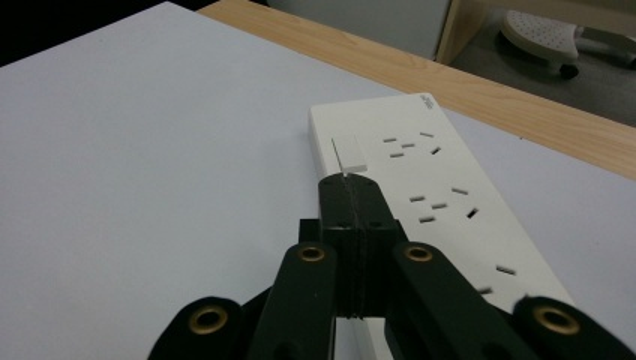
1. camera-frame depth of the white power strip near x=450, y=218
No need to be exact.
About 16 cm.
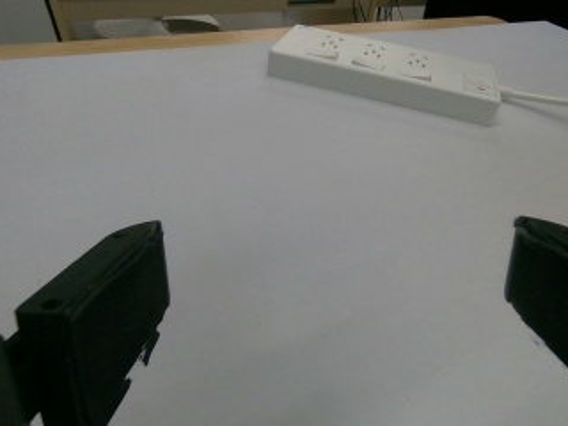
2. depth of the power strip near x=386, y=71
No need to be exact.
About 35 cm.
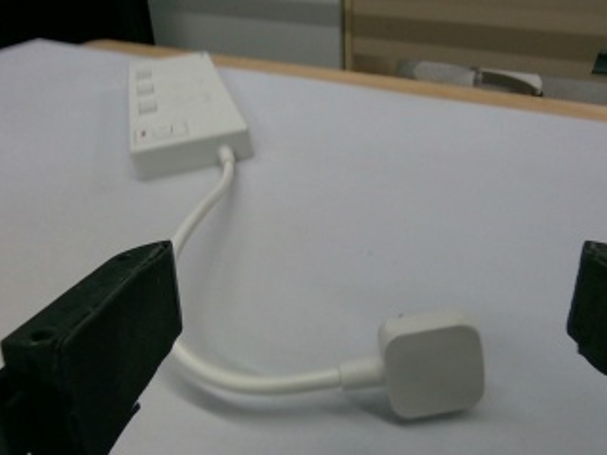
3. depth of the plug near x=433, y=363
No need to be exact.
About 15 cm.
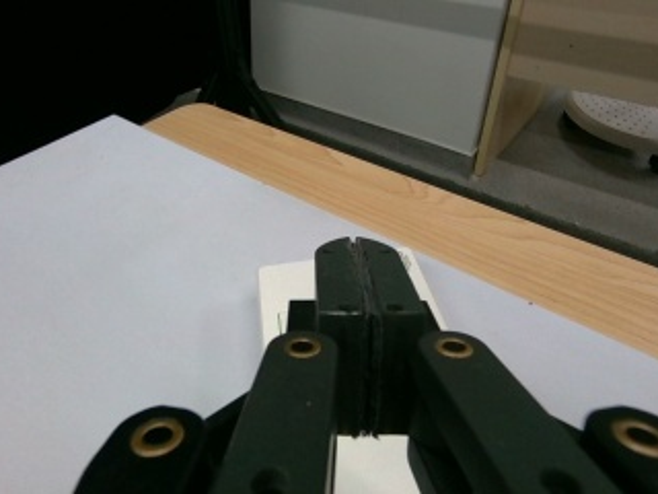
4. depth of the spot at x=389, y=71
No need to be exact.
About 138 cm.
